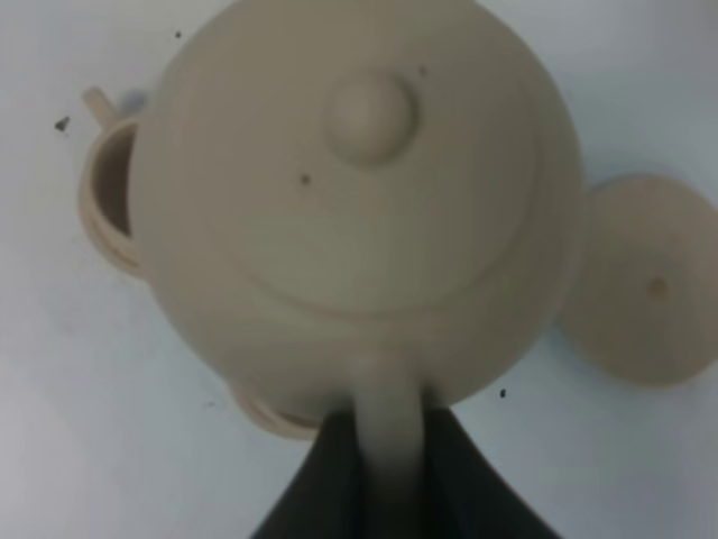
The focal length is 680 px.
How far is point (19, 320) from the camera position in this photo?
307 millimetres

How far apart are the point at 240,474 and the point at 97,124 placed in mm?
175

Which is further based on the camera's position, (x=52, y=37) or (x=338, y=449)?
(x=52, y=37)

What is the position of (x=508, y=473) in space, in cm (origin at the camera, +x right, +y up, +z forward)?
(7.4, -10.2, 34.6)

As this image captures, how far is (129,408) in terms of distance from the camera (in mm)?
314

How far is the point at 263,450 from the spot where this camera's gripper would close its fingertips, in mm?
216

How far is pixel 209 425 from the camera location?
320 millimetres

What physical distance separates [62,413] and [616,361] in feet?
0.878

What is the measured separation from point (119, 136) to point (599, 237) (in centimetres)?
23.7

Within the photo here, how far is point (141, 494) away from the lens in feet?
1.026

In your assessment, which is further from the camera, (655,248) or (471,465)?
(655,248)

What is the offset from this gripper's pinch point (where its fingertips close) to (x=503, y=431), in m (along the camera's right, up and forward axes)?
(0.069, -0.052, 0.227)

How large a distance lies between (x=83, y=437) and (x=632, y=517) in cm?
27.3

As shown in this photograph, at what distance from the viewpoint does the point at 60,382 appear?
1.014ft

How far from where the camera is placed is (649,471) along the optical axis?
1.178 ft

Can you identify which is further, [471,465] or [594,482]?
[594,482]

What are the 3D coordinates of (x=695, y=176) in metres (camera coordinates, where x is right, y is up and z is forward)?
(0.180, 0.051, 0.374)

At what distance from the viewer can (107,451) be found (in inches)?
12.25

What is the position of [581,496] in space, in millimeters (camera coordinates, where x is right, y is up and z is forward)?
(113, -116, 352)

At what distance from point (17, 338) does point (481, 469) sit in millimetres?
271

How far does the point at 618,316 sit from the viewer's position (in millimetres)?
352

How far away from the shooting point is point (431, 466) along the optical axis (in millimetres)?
98

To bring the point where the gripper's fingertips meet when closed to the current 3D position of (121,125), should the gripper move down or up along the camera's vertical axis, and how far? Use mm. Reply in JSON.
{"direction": "up", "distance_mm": 91}

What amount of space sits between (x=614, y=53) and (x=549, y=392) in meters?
0.186

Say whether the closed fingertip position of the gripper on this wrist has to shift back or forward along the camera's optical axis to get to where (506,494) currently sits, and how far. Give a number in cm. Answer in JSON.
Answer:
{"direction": "back", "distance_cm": 3.2}
